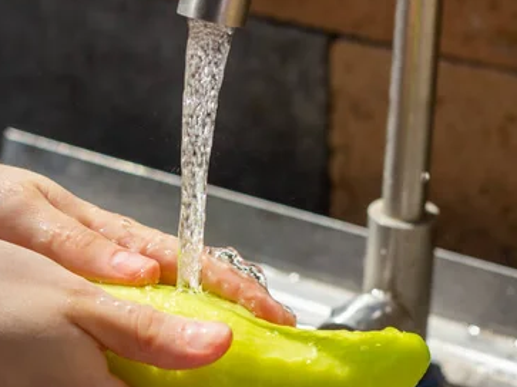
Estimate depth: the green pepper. 695 millimetres
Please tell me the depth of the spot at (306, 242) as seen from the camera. 1003 millimetres
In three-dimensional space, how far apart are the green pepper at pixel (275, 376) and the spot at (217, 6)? 155 millimetres
